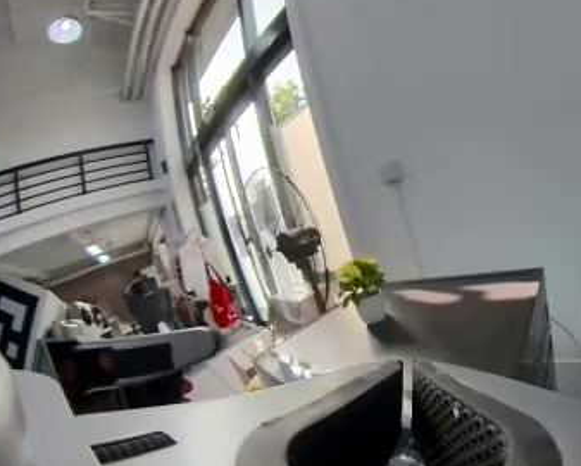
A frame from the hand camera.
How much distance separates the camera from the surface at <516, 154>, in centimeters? 59.4cm.
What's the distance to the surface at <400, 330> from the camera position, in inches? 19.2in.
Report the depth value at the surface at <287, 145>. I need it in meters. 2.127m.
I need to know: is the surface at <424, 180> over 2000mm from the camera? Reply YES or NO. NO.
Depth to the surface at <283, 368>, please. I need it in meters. 0.544m.
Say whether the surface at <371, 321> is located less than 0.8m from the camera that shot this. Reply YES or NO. YES.
